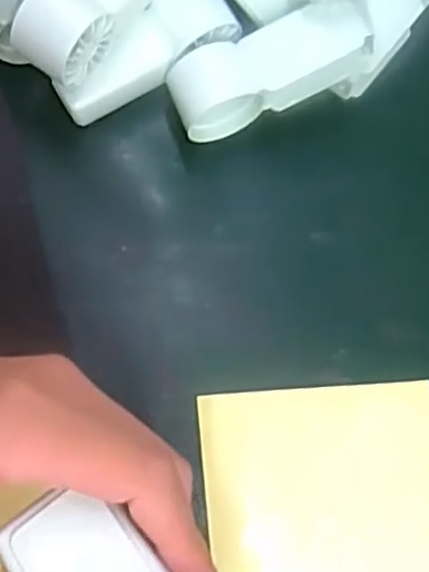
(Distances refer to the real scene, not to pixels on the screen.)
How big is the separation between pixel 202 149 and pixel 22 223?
98mm

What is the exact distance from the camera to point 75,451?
0.651 feet

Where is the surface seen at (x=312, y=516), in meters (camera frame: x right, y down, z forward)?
(0.042, 0.101, 0.320)

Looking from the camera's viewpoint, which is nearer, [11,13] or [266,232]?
[11,13]

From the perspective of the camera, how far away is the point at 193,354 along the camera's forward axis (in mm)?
330

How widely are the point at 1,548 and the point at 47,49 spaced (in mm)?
204

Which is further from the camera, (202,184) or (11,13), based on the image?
(202,184)

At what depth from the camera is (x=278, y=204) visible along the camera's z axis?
0.351 metres

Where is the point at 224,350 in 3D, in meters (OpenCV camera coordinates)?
(0.003, 0.030, 0.331)

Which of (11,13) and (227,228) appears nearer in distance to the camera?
(11,13)

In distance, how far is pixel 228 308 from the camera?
338 mm

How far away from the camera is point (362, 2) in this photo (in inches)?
12.39

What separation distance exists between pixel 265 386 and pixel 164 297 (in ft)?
0.206

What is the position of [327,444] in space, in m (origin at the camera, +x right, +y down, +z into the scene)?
(0.049, 0.071, 0.327)

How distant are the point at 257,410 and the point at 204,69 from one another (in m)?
0.161

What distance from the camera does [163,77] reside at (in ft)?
1.115

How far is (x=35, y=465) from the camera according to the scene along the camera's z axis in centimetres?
19.7

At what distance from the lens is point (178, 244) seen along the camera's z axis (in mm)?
341

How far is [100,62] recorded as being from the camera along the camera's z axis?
1.078 feet

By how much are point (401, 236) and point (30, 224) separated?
0.183 meters

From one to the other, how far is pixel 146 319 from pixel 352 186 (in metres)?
0.124
